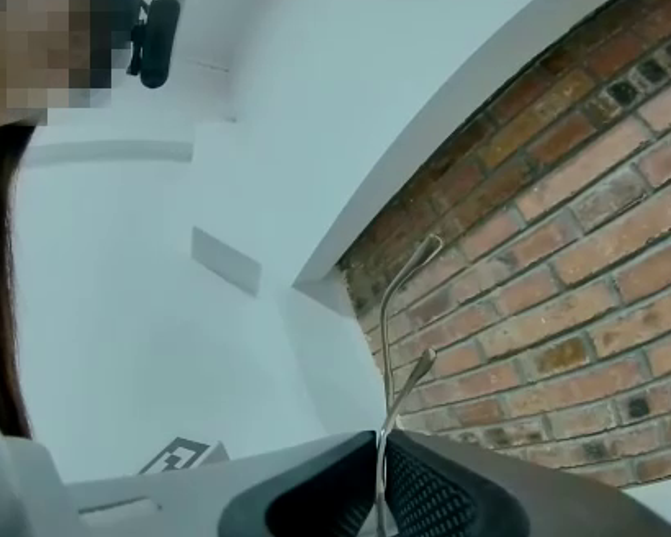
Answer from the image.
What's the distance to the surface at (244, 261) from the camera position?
Around 69.5 cm
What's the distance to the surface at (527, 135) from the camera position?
Around 31.3 cm
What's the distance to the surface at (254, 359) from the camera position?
Around 60.3 cm
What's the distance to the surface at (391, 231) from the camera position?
Around 56.4 cm
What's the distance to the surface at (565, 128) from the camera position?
Around 26.2 cm
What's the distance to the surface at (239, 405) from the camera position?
Around 53.5 cm
